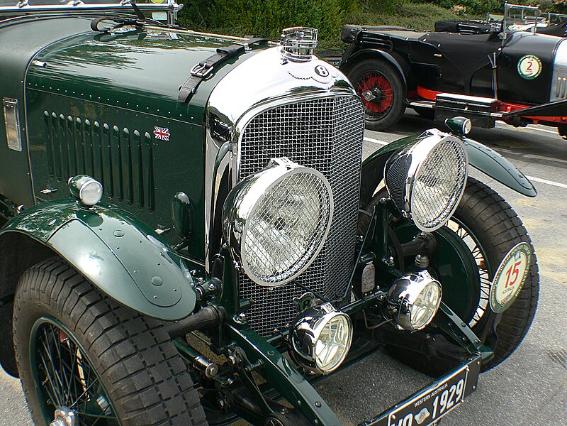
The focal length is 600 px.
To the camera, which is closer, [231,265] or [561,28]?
[231,265]

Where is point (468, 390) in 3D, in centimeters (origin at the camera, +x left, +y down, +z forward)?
(-70, 67, 225)

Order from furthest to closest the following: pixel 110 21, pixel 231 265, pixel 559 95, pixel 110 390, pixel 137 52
pixel 559 95 > pixel 110 21 > pixel 137 52 > pixel 231 265 > pixel 110 390

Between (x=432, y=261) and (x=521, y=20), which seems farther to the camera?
(x=521, y=20)

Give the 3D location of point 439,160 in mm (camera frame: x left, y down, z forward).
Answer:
(-619, -210, 2369)

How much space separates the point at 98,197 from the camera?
6.09ft

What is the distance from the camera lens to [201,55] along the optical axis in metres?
2.35

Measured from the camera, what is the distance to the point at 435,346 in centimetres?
256

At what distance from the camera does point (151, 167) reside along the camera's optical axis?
233 centimetres

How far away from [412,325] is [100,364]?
115cm

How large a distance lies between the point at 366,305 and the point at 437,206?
0.51 m

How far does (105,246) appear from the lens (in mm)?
1727

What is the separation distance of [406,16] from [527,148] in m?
14.6

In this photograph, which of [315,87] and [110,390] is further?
[315,87]

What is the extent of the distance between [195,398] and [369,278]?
3.51ft

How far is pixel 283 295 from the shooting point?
88.6 inches

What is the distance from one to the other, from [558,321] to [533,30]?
529 cm

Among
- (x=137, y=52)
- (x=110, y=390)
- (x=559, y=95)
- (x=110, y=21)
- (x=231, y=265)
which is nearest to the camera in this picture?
(x=110, y=390)

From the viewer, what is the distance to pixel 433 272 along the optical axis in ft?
8.86

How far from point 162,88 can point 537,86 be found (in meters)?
5.76

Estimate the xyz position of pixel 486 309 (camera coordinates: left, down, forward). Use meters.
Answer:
(-0.88, 0.42, 2.58)

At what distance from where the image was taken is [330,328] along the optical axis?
190 cm

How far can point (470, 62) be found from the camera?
714 cm
